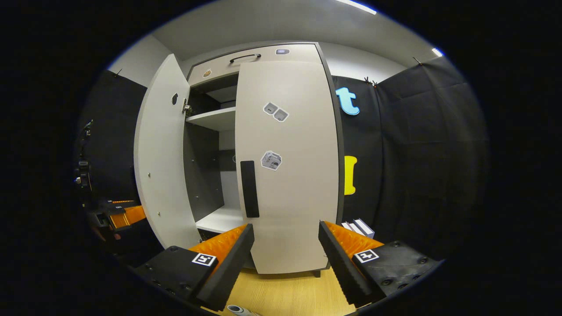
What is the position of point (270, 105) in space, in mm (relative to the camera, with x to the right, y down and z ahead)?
(-29, -160, 332)

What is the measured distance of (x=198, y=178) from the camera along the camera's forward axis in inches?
19.50

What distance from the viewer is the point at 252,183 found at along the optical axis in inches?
11.97

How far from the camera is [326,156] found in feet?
1.077

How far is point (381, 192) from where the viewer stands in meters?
0.848

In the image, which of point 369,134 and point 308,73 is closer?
point 308,73

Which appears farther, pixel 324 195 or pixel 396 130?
pixel 396 130

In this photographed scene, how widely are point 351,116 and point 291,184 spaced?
84.2cm

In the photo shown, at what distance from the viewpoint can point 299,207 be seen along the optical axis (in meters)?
0.334

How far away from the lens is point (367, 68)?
893mm

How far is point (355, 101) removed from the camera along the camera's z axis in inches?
34.30

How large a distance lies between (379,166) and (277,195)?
90.0cm

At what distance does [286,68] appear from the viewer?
1.083 feet

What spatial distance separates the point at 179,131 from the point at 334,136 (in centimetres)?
47.7

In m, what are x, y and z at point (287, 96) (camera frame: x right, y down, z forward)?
(0.016, -0.190, 0.329)

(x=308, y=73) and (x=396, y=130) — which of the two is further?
(x=396, y=130)

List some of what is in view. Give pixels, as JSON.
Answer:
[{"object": "wooden tabletop", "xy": [290, 293]}, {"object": "small white-capped cylinder", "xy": [236, 310]}]

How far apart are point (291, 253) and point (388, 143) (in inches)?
39.22
